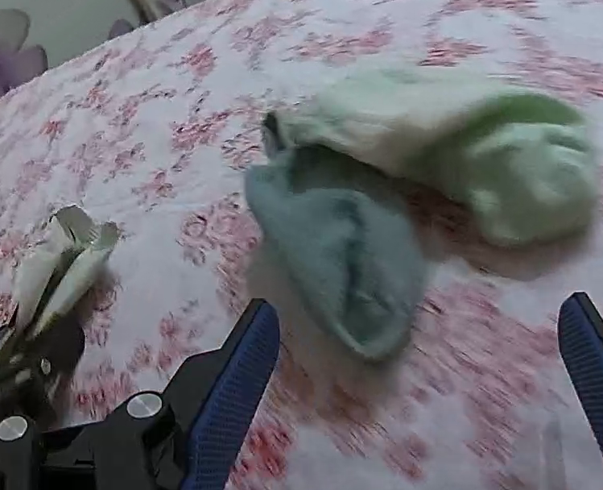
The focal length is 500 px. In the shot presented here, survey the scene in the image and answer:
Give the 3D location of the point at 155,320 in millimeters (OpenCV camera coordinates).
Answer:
(-62, 32, 201)

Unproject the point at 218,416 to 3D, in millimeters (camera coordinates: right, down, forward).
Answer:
(-17, 32, 89)

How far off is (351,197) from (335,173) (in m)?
0.019

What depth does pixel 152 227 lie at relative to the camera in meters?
0.237

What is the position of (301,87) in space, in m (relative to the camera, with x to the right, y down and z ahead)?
(-0.002, -0.082, 0.254)

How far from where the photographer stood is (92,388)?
19.4 centimetres

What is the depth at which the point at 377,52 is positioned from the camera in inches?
9.65

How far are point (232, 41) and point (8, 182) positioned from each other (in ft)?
0.730

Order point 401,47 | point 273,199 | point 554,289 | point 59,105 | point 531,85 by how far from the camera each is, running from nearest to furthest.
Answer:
point 554,289 < point 273,199 < point 531,85 < point 401,47 < point 59,105

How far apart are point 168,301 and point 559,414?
0.153 metres

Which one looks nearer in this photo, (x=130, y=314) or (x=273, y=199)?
(x=273, y=199)

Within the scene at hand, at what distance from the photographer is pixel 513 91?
0.491 ft

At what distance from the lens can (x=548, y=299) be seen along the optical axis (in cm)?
13.5

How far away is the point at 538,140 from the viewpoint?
0.141 meters

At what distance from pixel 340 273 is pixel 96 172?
0.708 ft

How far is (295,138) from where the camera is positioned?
177mm

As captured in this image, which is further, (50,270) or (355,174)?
(50,270)

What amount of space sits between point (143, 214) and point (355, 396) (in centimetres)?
15.1

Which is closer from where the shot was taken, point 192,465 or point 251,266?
point 192,465

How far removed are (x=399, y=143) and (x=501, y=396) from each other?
87 millimetres

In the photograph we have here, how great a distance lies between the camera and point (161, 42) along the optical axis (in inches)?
15.22

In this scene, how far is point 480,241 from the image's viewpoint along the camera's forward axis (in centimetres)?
15.8

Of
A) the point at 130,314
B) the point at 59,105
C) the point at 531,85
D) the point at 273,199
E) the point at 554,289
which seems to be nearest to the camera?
the point at 554,289
